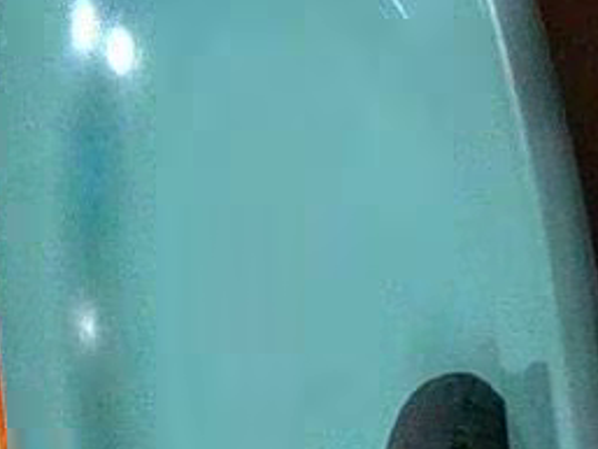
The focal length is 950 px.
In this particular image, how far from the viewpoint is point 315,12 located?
125mm

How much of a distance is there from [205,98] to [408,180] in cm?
6.2

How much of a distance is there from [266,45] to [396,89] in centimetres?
3.5

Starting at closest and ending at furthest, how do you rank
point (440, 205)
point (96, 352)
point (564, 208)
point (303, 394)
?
point (564, 208) → point (440, 205) → point (303, 394) → point (96, 352)

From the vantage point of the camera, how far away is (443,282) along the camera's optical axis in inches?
4.13

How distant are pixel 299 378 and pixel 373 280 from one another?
0.096ft

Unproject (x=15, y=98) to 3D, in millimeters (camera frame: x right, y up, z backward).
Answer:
(-59, 26, -217)

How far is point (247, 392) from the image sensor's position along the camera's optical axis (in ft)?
0.536

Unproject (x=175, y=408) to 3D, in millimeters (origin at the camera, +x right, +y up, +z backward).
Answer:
(-25, -38, -199)

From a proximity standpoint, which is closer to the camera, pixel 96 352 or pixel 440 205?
pixel 440 205

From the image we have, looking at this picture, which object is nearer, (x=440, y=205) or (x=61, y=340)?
(x=440, y=205)

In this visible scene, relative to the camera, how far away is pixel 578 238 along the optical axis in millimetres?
60

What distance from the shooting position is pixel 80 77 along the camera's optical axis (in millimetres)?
208

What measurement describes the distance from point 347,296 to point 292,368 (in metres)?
0.023

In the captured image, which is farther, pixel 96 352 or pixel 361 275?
pixel 96 352

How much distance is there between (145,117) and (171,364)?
50 mm

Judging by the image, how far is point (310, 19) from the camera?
126 millimetres

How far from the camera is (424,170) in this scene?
0.348 ft

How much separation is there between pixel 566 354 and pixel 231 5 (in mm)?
102

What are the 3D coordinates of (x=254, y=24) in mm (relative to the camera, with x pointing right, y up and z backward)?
(-6, 29, -142)

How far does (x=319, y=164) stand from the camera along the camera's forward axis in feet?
0.427

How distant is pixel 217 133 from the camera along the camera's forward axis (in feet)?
0.527

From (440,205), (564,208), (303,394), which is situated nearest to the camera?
(564,208)
